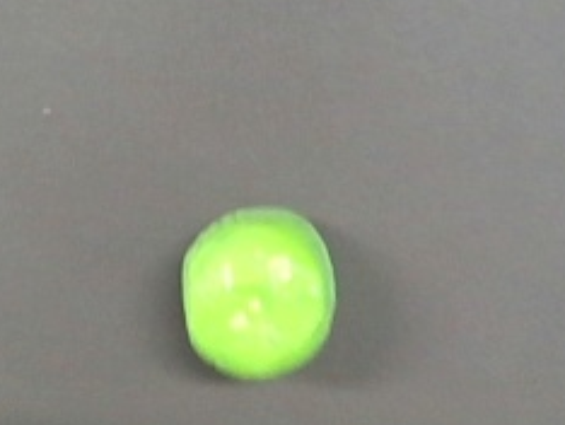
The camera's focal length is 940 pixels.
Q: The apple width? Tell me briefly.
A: Measured across, the apple comes to 0.068 metres.
